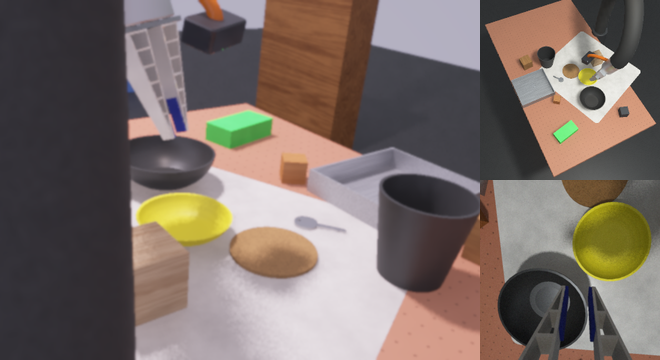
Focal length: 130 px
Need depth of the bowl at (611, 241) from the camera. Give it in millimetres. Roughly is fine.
177 millimetres

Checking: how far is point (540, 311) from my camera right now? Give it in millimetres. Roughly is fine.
219 millimetres

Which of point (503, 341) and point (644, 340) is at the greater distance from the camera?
Point (503, 341)

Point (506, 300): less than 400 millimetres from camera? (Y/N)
Y

